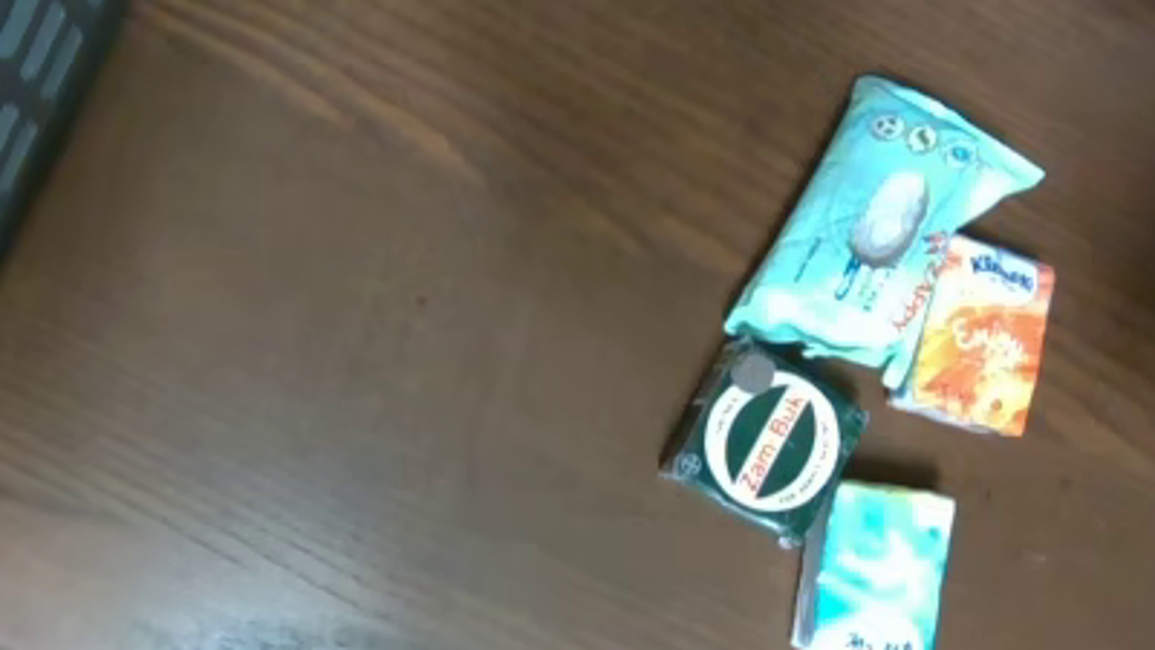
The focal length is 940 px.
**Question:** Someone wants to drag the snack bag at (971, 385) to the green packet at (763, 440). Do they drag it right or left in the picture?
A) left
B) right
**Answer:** A) left

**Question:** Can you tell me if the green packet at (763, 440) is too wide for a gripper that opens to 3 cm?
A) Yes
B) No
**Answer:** A) Yes

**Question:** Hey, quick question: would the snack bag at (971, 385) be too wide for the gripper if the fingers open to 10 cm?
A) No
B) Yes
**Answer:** A) No

